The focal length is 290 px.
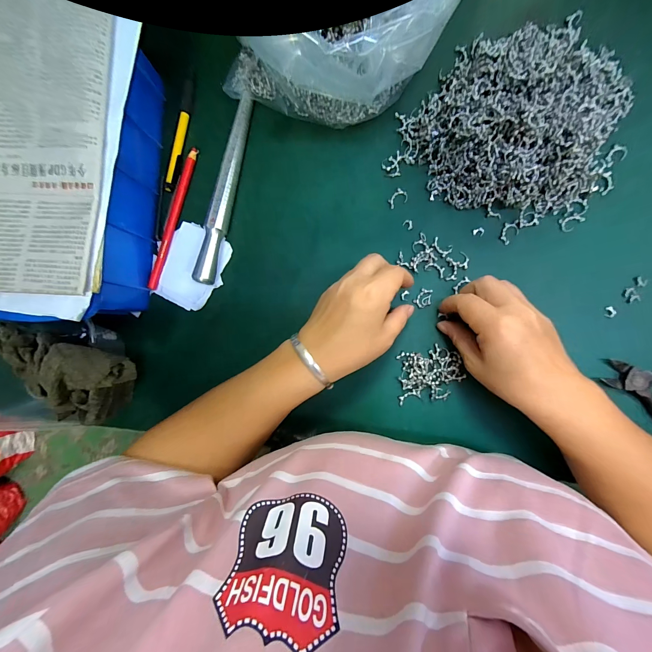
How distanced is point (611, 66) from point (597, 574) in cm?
42.9

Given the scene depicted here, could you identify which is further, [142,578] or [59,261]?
[59,261]

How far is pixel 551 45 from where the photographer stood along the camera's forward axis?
28.4 centimetres

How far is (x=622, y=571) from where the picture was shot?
0.15 m

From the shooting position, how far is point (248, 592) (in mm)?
122

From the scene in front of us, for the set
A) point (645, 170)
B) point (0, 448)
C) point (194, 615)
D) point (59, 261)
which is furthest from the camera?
point (0, 448)

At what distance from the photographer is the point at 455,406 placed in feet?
0.97

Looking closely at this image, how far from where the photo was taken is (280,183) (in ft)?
1.06

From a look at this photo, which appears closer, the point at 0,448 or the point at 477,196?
the point at 477,196

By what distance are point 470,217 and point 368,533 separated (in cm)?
29.5

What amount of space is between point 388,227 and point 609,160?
22.3 centimetres

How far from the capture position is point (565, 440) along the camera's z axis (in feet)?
0.74

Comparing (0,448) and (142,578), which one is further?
(0,448)

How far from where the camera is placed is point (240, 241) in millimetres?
329

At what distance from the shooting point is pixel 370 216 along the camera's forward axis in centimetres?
31.2

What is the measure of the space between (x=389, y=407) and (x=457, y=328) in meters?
0.10

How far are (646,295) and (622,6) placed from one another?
29.5 centimetres

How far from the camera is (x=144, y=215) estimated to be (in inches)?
12.55

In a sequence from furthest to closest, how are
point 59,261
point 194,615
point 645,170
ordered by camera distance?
point 645,170
point 59,261
point 194,615

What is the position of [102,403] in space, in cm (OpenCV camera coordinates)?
(-21.3, 7.3, 27.9)

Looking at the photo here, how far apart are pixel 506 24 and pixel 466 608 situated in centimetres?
49.9

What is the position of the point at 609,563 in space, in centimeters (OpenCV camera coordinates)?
(15.0, 12.6, 15.6)

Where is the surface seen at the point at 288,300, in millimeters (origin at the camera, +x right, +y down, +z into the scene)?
(-40, -28, 317)
